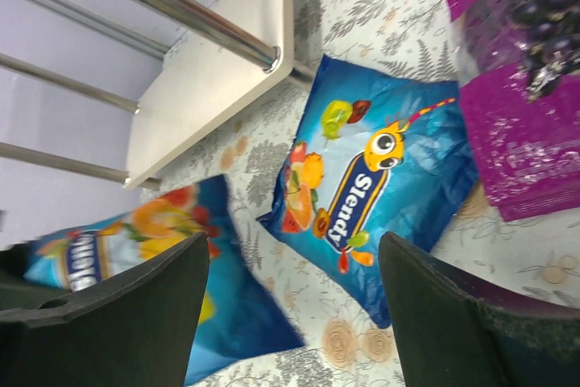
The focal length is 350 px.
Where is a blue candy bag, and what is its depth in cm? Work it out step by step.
Location: (378, 176)
Edges: (336, 281), (414, 80)
Apparent span = √((414 − 336)² + (281 − 80)²) = 216 px
Actual span ≈ 17.8 cm
Depth = focal length × actual span / apparent span = 350 × 17.8 / 216 = 28.8 cm
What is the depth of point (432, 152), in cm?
25.5
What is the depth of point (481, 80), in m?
0.192
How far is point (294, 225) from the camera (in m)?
0.347
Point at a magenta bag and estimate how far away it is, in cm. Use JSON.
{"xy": [544, 58], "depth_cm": 17.3}
